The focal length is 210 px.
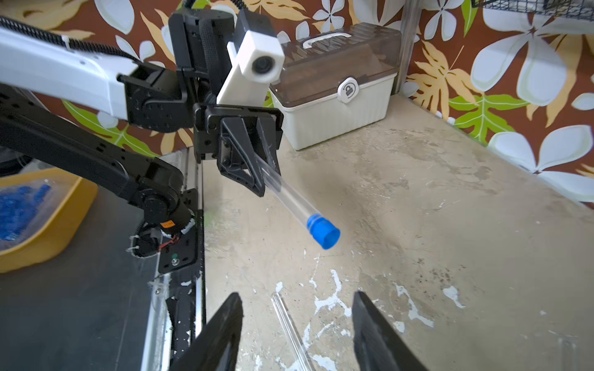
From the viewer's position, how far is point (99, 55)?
24.0 cm

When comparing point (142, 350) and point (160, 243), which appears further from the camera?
point (160, 243)

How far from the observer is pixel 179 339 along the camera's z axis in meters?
0.33

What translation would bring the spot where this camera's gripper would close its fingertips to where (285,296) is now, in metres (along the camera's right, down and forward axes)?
(-0.018, 0.123, 0.254)

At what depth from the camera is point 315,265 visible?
1.238 feet

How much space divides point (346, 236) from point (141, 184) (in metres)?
0.37

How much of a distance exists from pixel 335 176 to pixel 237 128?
0.35 metres

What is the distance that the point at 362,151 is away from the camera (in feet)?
1.85

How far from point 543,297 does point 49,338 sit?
780 millimetres

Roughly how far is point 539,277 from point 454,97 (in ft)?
1.54

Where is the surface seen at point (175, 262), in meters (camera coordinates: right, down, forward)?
(-0.232, 0.140, 0.399)

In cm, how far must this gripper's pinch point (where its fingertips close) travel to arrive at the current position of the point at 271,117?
18.6

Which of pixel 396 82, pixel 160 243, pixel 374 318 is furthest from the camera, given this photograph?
pixel 396 82

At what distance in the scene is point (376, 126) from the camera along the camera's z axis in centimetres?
62.9

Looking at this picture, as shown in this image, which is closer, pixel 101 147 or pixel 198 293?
pixel 101 147

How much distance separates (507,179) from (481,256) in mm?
211

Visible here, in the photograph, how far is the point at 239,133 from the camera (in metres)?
0.21

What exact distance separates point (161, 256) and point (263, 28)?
1.404 ft

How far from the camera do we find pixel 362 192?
474 millimetres

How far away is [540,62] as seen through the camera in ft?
1.35

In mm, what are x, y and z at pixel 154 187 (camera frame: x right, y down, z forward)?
(-242, 4, 357)

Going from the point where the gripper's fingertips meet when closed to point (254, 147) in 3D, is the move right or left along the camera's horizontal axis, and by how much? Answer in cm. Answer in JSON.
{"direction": "left", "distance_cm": 4.6}

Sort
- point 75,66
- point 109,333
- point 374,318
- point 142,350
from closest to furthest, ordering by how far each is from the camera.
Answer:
point 374,318
point 75,66
point 142,350
point 109,333

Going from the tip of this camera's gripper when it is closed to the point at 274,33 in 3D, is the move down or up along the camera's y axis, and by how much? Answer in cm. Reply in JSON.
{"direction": "up", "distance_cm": 17.3}

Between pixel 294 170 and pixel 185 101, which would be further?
pixel 294 170

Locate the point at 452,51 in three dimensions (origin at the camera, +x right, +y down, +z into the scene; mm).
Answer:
(426, -338, 566)

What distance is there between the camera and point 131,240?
45.9 cm
